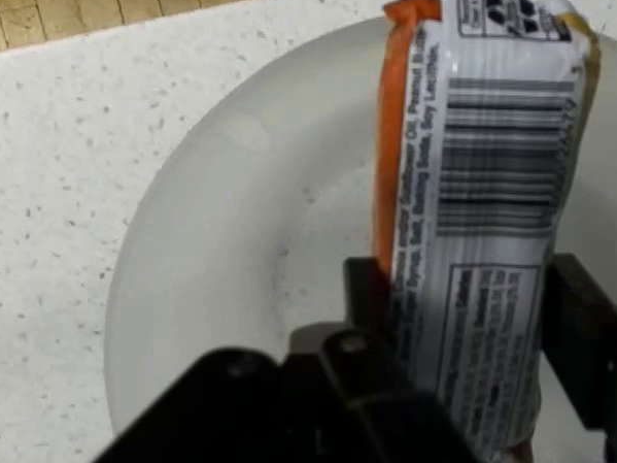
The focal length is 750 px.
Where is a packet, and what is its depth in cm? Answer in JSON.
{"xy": [494, 58], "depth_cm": 13.7}
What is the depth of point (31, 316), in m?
0.299
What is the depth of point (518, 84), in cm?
13.9
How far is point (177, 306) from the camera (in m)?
0.216
